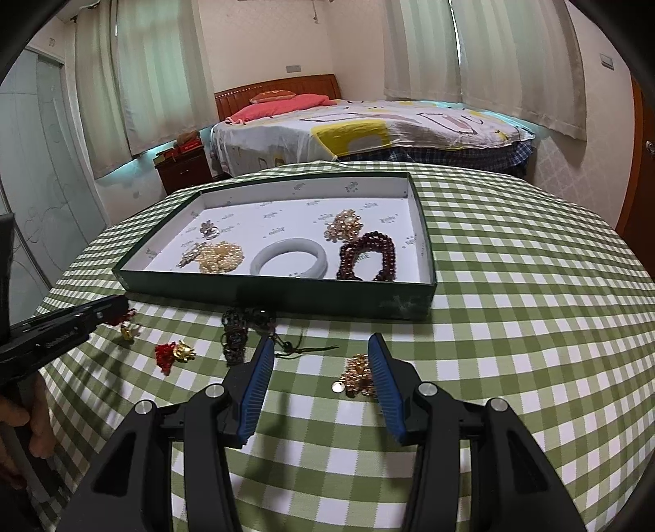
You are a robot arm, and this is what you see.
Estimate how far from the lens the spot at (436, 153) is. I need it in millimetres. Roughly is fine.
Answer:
about 680 mm
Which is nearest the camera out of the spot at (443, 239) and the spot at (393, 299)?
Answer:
the spot at (393, 299)
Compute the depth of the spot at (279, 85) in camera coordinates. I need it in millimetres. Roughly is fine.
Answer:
about 2018 mm
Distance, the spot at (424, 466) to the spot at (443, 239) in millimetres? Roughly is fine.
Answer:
about 234 mm
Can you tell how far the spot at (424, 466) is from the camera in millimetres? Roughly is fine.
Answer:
about 41 mm
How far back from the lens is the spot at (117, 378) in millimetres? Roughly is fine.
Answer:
about 152 mm
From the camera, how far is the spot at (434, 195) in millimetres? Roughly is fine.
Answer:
about 312 mm
